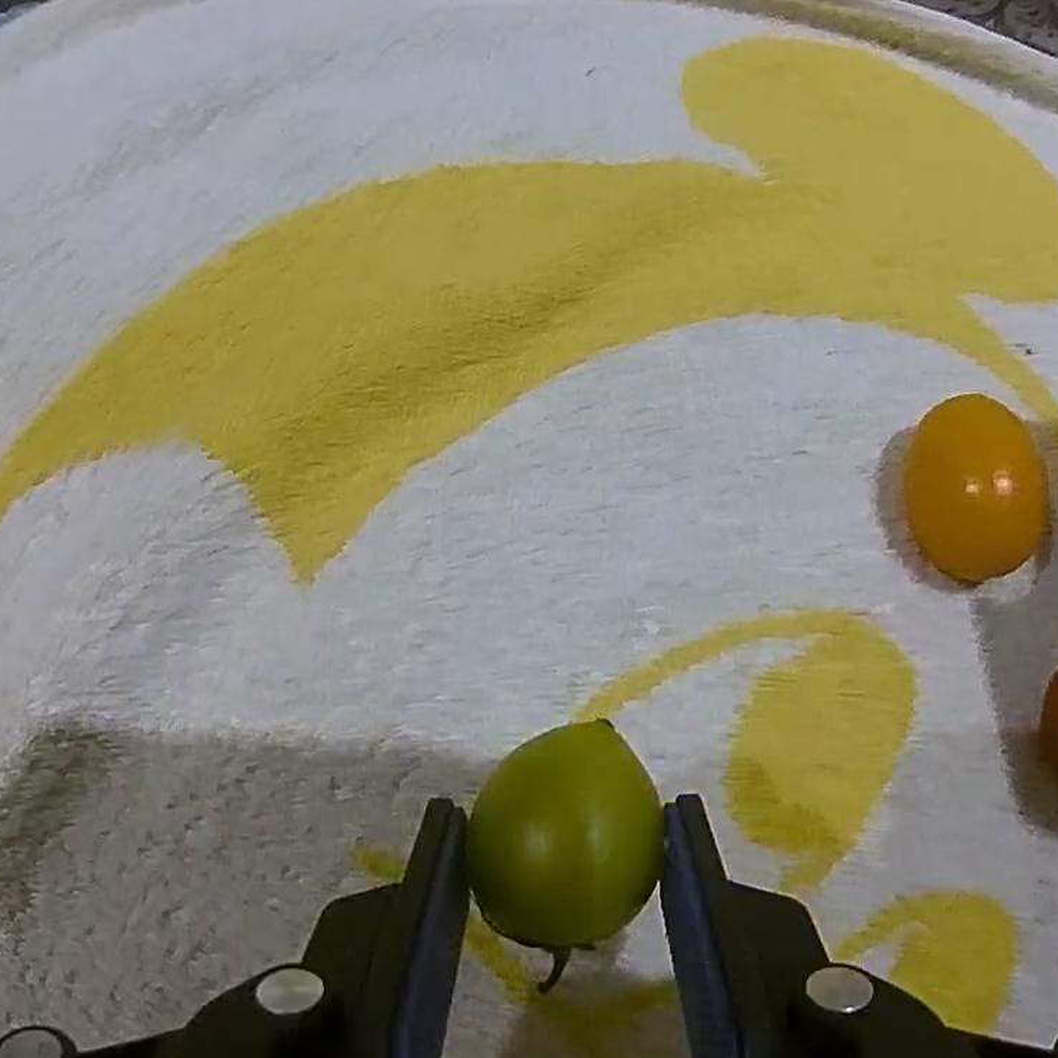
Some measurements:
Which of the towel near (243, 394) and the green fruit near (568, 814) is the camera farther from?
The towel, it's more distant.

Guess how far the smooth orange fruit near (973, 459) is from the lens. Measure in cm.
I'd estimate 17.6 cm.

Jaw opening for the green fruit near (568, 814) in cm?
2.8 cm wide.

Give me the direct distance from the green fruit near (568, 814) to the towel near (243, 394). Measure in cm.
They're about 12.3 cm apart.

